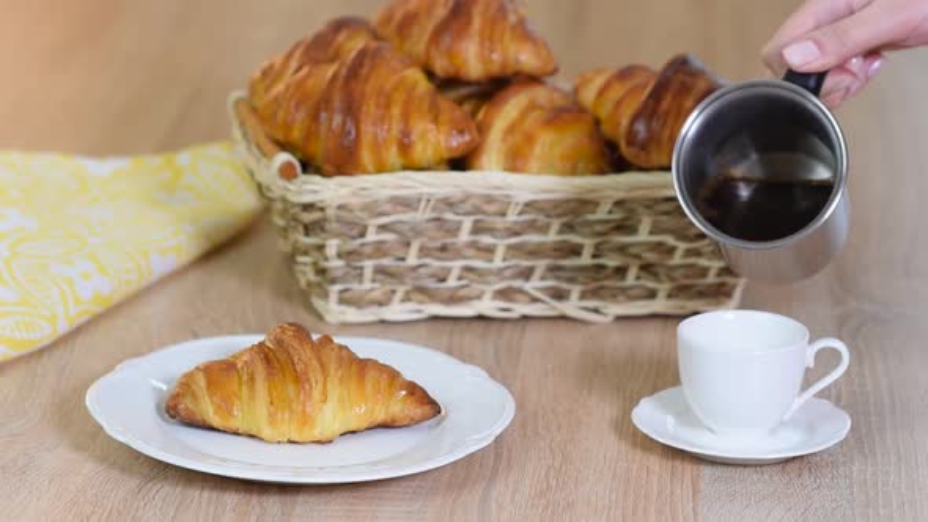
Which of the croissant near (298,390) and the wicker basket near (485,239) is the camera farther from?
The wicker basket.
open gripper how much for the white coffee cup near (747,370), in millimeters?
About 62 mm.
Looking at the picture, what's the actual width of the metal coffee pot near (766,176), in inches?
About 3.6 in.
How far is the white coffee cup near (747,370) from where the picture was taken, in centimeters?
About 107.7 cm.
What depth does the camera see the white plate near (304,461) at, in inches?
About 42.3 in.
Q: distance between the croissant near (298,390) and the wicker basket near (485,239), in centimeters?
About 23.7 cm.
